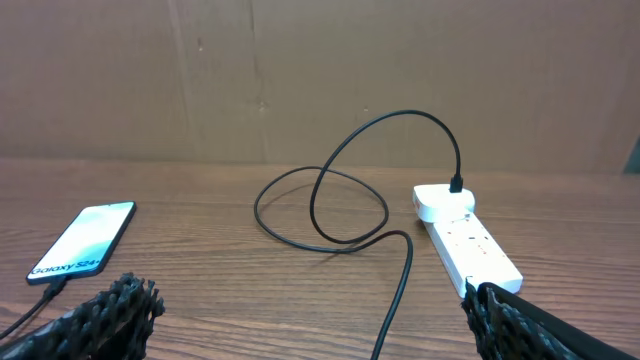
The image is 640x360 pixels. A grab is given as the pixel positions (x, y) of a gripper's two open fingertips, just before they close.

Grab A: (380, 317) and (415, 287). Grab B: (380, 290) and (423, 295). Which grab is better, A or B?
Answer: B

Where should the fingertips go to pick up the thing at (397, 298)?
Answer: [[387, 289], [419, 291]]

